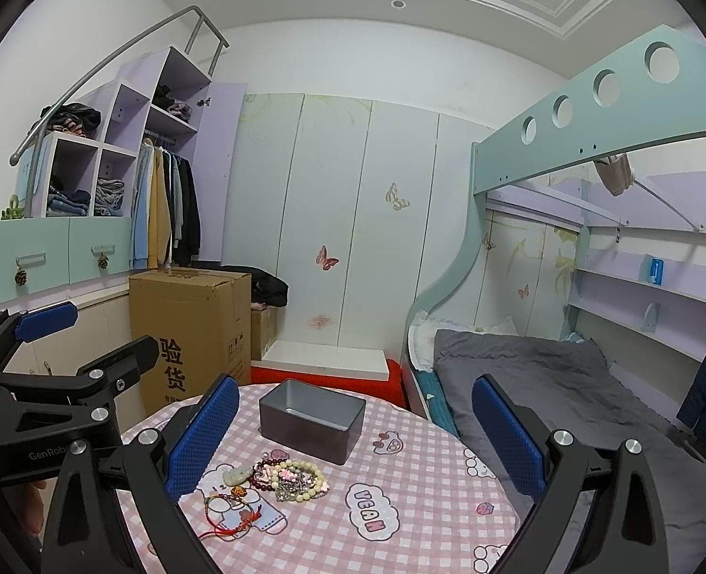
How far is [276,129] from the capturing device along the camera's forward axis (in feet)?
4.776

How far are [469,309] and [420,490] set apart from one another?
4.675 feet

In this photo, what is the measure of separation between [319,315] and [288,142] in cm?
100.0

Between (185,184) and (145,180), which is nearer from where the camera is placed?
(145,180)

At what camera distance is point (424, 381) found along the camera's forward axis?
122.8cm

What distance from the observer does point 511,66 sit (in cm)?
135.8

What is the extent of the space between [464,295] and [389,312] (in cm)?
44.7

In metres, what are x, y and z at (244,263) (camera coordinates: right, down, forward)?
(-0.617, -0.133, 1.580)

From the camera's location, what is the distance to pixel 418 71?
55.08 inches

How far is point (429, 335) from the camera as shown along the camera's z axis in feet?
4.869

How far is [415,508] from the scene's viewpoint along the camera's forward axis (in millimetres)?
282

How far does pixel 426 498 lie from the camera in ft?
0.986

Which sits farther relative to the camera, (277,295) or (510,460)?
(277,295)

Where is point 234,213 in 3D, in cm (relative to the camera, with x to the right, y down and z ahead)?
(-67.6, -42.1, 153.2)

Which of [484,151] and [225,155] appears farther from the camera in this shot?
[225,155]

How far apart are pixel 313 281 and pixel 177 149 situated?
116.7 cm

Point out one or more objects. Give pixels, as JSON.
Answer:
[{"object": "table", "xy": [425, 543]}]

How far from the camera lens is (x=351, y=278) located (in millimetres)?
1596
